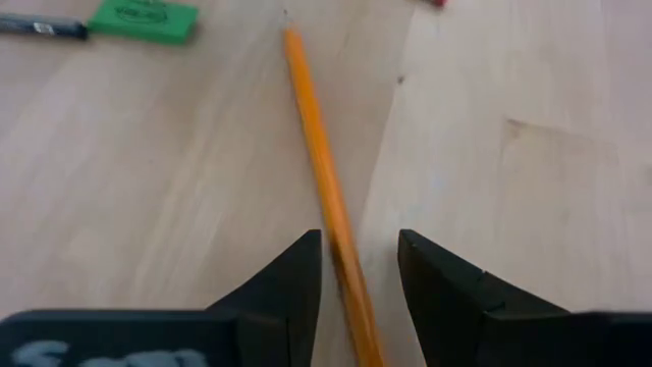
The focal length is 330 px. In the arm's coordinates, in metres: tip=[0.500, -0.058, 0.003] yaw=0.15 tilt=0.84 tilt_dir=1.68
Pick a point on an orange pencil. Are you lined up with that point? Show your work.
Orange pencil: pixel (333, 208)
Spot straight below the gripper: (357, 247)
Gap right in the image ≈ -0.009 m
Gap up in the image ≈ 0.014 m
Image right, in the arm's axes = (cos(yaw), sin(yaw)) = (cos(0.15), sin(0.15)) = (0.989, 0.149)
Image up, in the arm's axes = (-sin(yaw), cos(yaw)) = (-0.149, 0.989)
Move = gap right × image right + gap up × image up = -0.009 × (0.989, 0.149) + 0.014 × (-0.149, 0.989) = (-0.011, 0.013) m
Target = tip + move = (0.500, -0.058) + (-0.011, 0.013) = (0.489, -0.045) m
Distance to move = √((-0.011)² + 0.013²) = 0.017 m
Lined up (within 0.02 m)? 0.017 < 0.02, so yes
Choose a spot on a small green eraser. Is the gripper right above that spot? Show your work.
Small green eraser: pixel (155, 20)
Spot straight below the gripper: (357, 247)
Gap right in the image ≈ -0.095 m
Gap up in the image ≈ 0.112 m
Image right, in the arm's axes = (cos(yaw), sin(yaw)) = (cos(0.15), sin(0.15)) = (0.989, 0.149)
Image up, in the arm's axes = (-sin(yaw), cos(yaw)) = (-0.149, 0.989)
Move = gap right × image right + gap up × image up = -0.095 × (0.989, 0.149) + 0.112 × (-0.149, 0.989) = (-0.111, 0.097) m
Target = tip + move = (0.500, -0.058) + (-0.111, 0.097) = (0.389, 0.039) m
Distance to move = √((-0.111)² + 0.097²) = 0.147 m
Lined up (within 0.02 m)? 0.147 ≥ 0.02, so no
